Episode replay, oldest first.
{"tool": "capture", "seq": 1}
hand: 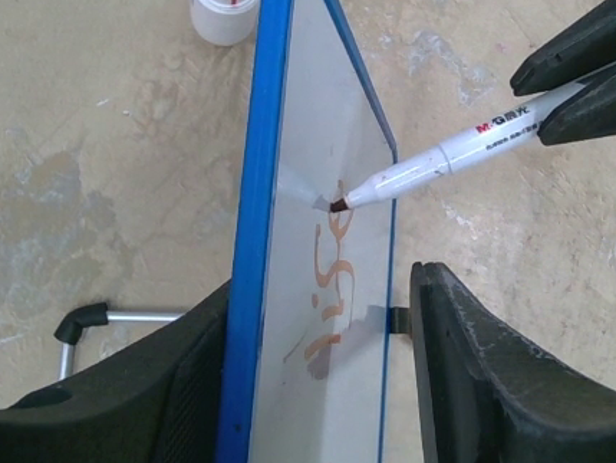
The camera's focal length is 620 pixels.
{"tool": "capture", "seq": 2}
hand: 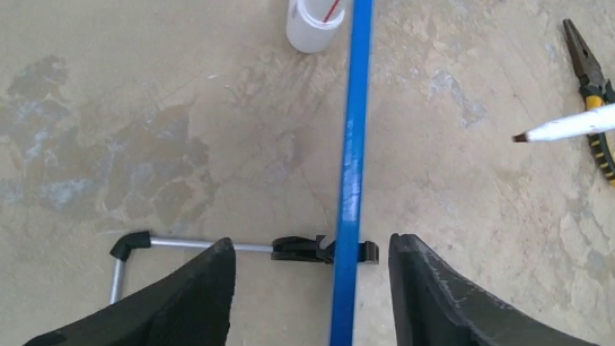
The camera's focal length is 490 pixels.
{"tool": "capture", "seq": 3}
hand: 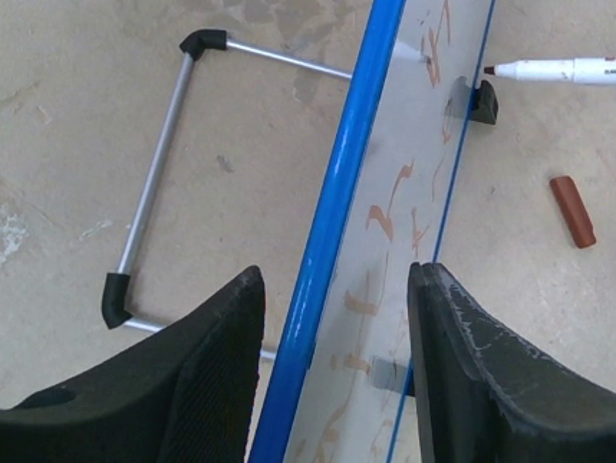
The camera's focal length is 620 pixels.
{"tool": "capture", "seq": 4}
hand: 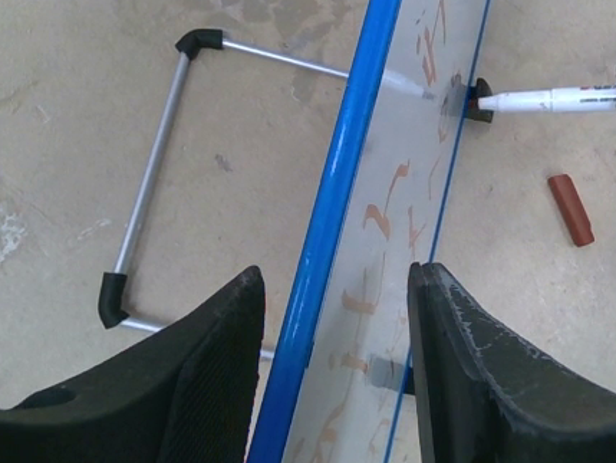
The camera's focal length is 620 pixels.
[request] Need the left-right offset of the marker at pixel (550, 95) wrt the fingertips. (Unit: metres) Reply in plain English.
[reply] For the marker at pixel (550, 95): 0.074 metres to the right.
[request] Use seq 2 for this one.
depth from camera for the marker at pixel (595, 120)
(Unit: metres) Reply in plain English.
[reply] Looks like 0.182 metres.
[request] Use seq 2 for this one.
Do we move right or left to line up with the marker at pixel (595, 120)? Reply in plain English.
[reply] Right, judging by the image.
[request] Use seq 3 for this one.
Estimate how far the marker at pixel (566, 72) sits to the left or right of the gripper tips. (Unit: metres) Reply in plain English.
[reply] Just about 0.076 metres to the right.
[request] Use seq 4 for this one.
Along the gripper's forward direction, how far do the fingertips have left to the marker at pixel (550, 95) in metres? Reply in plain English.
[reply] I'd say 0.099 metres.
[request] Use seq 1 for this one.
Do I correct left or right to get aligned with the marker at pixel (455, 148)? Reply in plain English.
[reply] Confirmed: right.
